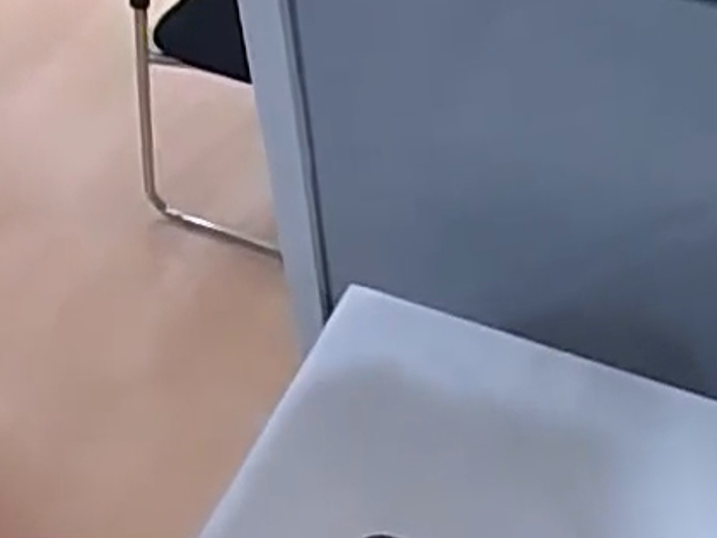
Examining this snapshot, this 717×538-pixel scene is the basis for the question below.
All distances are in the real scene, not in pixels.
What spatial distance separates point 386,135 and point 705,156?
237mm

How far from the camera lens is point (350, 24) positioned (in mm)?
731

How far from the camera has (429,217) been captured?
82.4 centimetres

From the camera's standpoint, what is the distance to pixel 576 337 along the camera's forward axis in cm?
82.5

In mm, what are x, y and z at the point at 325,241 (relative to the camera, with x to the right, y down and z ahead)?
(-23, -22, 873)

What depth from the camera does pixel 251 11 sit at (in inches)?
30.95

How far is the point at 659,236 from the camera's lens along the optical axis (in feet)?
2.43

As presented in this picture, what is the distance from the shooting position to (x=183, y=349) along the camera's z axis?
5.835 ft

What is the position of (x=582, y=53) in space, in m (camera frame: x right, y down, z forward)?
(0.144, -0.135, 0.660)

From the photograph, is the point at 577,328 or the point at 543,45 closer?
the point at 543,45

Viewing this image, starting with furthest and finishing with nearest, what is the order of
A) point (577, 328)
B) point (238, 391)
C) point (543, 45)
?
point (238, 391) → point (577, 328) → point (543, 45)

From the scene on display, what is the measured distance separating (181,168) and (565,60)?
1160 mm

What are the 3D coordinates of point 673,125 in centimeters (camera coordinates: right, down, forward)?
(20.6, -9.3, 67.1)

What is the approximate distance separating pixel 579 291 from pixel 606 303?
23mm

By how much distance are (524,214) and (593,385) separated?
0.14 metres

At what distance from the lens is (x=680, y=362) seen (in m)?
0.80

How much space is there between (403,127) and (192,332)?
106.9 centimetres

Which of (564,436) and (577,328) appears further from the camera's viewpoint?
(577,328)

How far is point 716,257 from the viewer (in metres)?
0.73

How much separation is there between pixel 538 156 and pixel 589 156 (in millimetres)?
39

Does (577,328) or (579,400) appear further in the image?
(577,328)

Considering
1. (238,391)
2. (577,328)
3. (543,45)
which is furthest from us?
(238,391)

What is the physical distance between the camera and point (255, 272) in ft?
5.83
